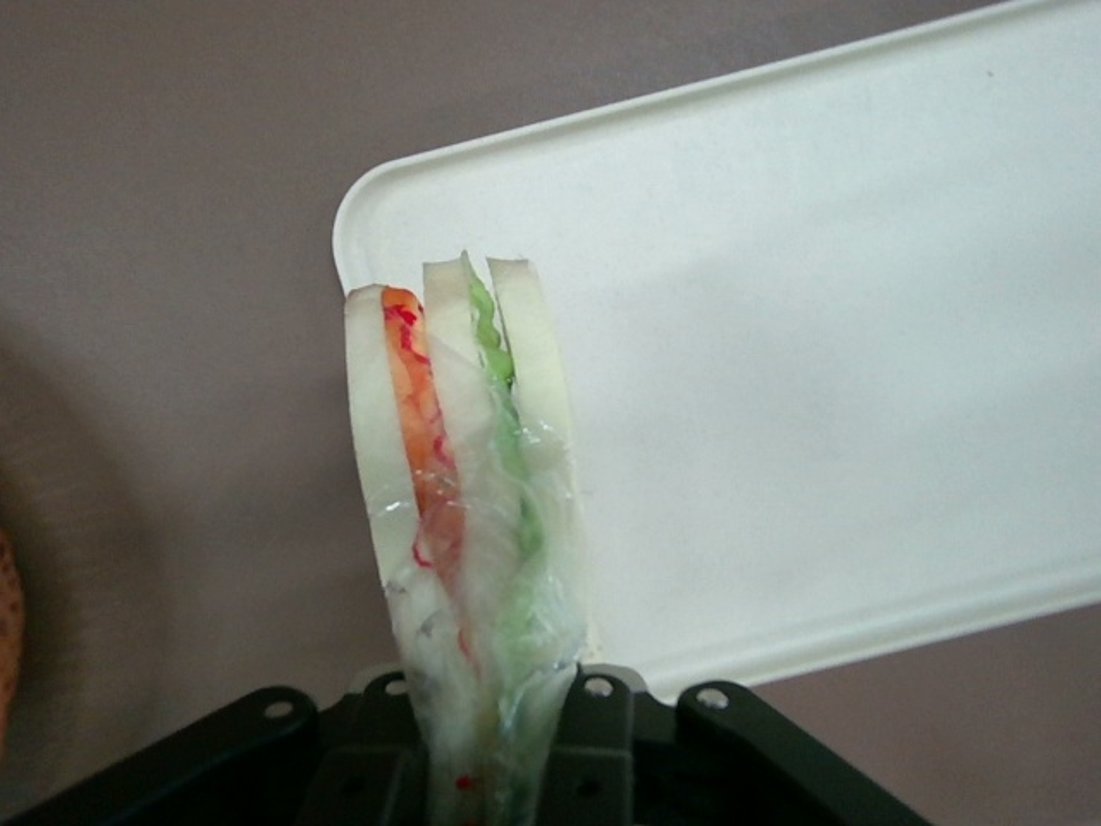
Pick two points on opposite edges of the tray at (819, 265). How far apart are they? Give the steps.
Actual span ≈ 27.5 cm
Opposite edges: (705, 83), (854, 659)
Span in pixels = sqrt((854 - 705)^2 + (659 - 83)^2) = 595 px
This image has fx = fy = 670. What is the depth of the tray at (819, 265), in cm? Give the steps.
Distance = focal length * actual span / span in pixels = 670 * 27.5 / 595 = 31.0 cm
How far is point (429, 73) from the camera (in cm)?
27.4
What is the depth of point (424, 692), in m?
0.108
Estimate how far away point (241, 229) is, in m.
0.283
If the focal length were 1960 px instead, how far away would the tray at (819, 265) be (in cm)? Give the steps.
Distance = focal length * actual span / span in pixels = 1960 * 27.5 / 595 = 90.6 cm
